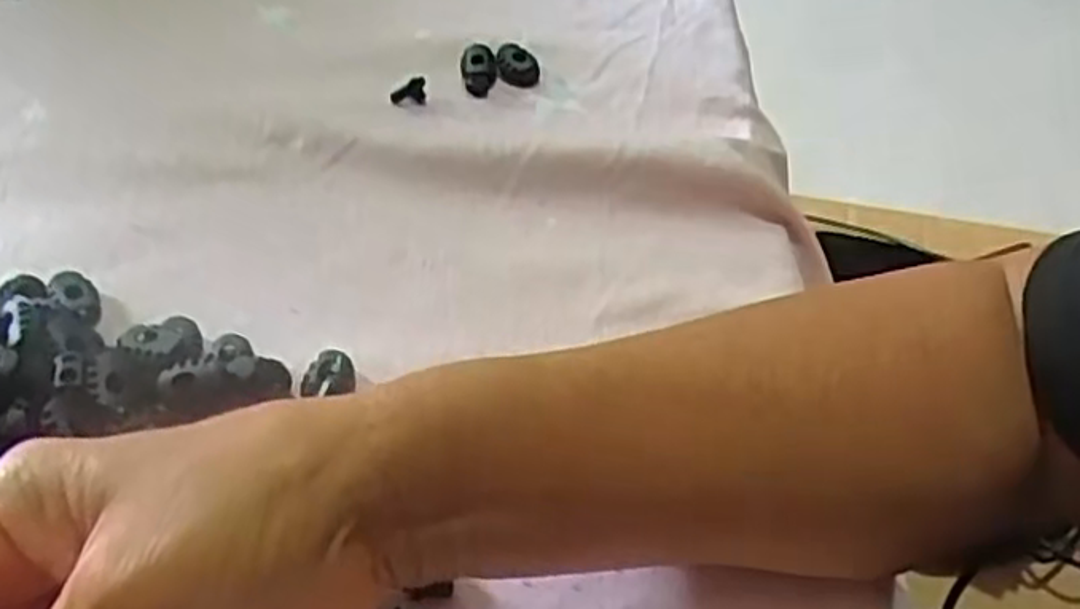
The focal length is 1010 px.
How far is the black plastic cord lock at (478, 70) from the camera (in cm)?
47.9
